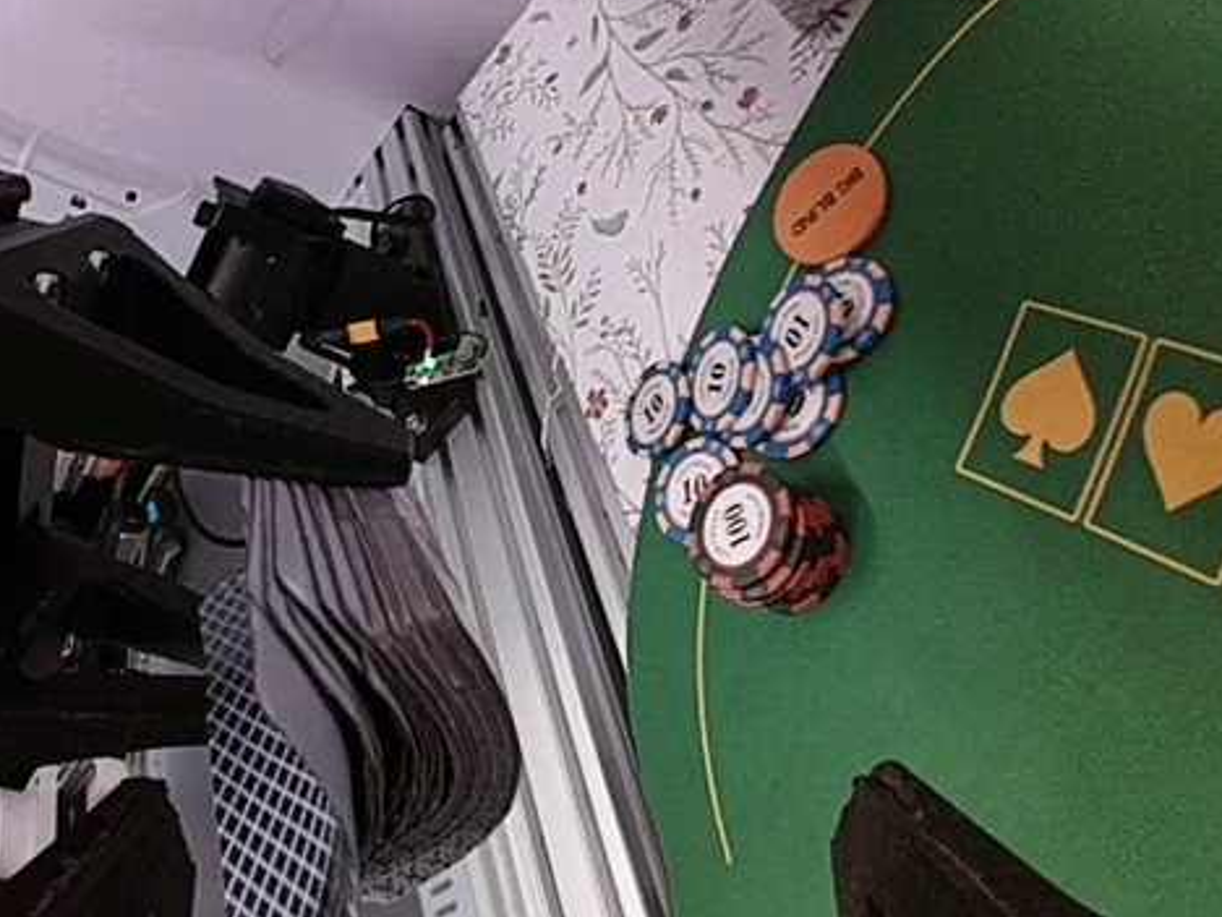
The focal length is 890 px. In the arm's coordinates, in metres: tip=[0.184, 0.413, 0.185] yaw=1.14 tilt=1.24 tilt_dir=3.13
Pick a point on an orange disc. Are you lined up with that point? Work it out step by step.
Orange disc: at (836, 194)
Spot straight below the gripper: (1029, 803)
Error right in the image ≈ -0.006 m
Error up in the image ≈ 0.211 m
Image right, in the arm's axes = (cos(yaw), sin(yaw)) = (cos(1.14), sin(1.14)) = (0.418, 0.909)
Image up, in the arm's axes = (-sin(yaw), cos(yaw)) = (-0.909, 0.418)
Move = error right × image right + error up × image up = -0.006 × (0.418, 0.909) + 0.211 × (-0.909, 0.418) = (-0.194, 0.083) m
Goal = tip + move = (0.184, 0.413) + (-0.194, 0.083) = (-0.010, 0.496) m
Length of the move = √((-0.194)² + 0.083²) = 0.211 m
Lined up (within 0.02 m)? 0.211 ≥ 0.02, so no
